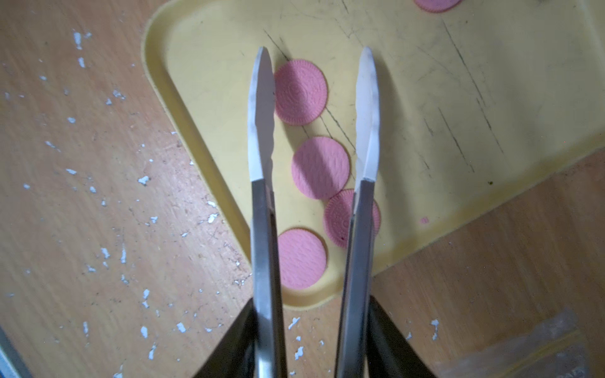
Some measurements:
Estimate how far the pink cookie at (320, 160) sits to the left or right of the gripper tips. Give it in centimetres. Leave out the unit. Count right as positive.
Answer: 0.9
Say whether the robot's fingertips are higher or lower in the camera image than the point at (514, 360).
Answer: higher
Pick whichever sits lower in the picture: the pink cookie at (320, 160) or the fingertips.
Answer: the fingertips
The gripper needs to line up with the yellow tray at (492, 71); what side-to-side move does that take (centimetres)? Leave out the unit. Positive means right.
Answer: 13.7
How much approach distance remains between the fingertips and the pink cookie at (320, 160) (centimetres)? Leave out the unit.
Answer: 8.7
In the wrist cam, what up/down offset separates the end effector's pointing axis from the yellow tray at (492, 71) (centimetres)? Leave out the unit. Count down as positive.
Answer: -8.9
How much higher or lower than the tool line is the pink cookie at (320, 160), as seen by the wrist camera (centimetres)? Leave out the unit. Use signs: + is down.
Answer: -3.4
